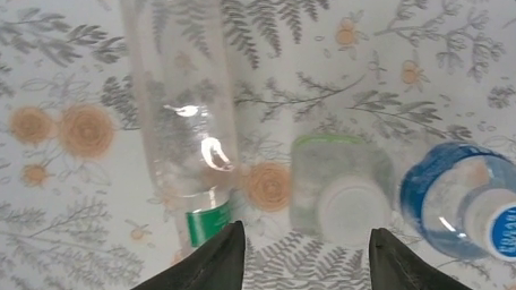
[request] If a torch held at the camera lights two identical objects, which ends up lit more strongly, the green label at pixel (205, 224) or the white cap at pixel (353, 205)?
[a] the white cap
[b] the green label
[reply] [a] the white cap
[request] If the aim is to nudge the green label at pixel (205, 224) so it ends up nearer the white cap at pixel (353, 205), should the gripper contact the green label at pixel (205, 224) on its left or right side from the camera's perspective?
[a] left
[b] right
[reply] [a] left
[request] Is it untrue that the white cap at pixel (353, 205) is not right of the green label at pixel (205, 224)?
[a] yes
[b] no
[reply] [a] yes
